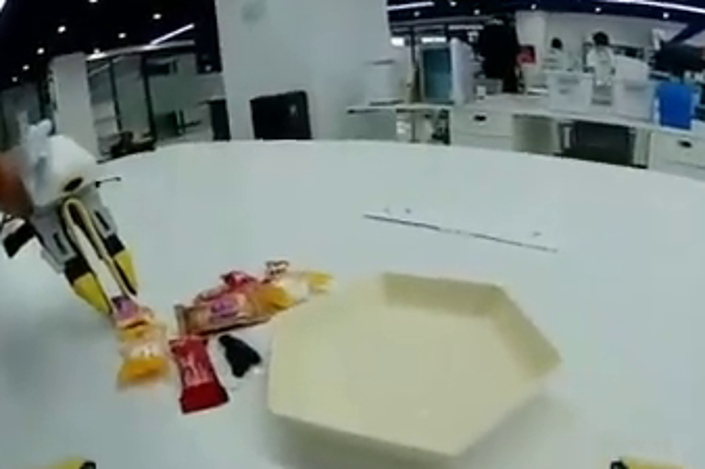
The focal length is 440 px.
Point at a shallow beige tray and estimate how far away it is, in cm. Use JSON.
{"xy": [407, 363], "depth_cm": 33.1}
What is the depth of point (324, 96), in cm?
295.8
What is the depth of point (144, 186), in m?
1.095
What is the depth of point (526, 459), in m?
0.238
